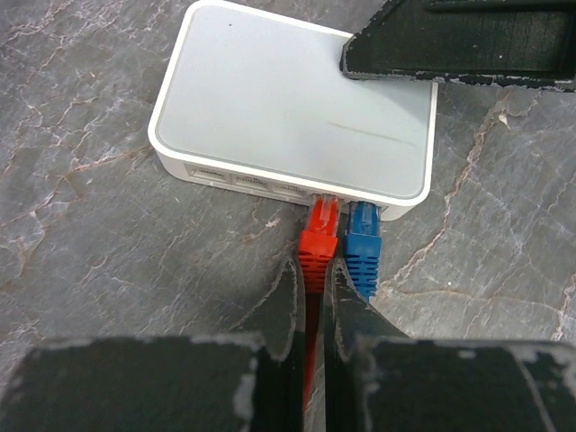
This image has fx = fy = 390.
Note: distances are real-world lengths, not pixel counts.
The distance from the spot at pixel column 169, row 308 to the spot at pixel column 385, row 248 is 0.087 meters.
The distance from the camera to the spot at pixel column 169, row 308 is 0.147 meters.
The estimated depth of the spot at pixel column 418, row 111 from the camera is 0.148 meters.
